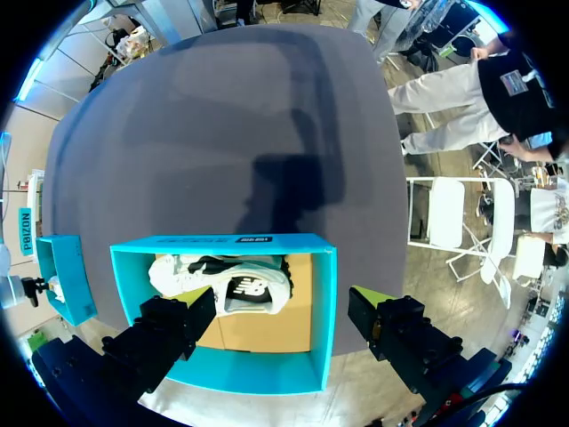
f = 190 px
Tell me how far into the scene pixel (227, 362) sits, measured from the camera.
Looks like 32.3 cm.
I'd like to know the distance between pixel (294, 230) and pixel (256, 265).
10.8 cm
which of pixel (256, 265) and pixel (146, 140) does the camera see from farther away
Probably pixel (146, 140).
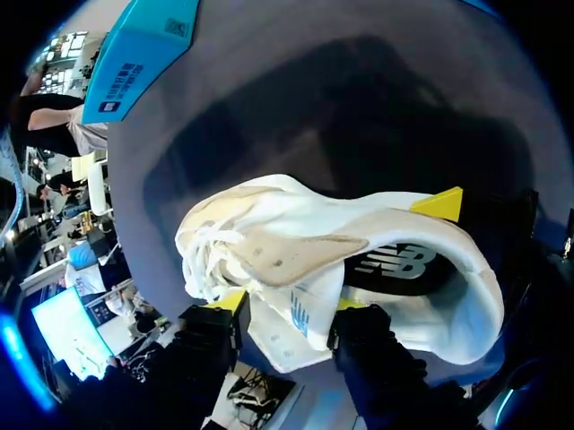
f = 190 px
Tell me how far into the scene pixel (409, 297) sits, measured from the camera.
Looks like 11.4 cm.
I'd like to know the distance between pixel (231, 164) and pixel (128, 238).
53.9 cm
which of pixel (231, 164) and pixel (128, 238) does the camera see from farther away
Probably pixel (128, 238).
